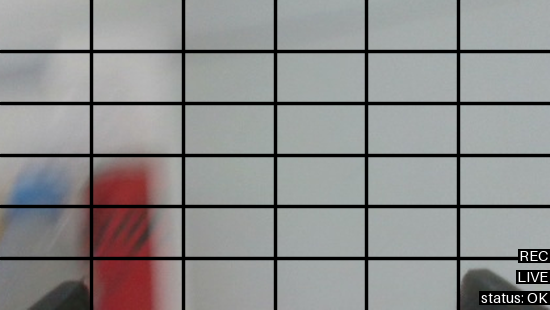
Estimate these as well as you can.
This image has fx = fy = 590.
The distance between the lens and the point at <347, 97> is four hundred sixty-nine millimetres.
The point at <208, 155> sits four hundred fifty-one millimetres from the camera.
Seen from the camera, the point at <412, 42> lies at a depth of four hundred eighty-seven millimetres.
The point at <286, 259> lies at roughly four hundred seventeen millimetres from the camera.
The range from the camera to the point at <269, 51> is four hundred eighty-seven millimetres.
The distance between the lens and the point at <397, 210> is four hundred thirty millimetres.
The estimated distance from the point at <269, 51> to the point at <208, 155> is one hundred three millimetres.
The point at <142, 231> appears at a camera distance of three hundred seventy-five millimetres.
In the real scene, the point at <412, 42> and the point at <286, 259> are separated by two hundred six millimetres, point to point.
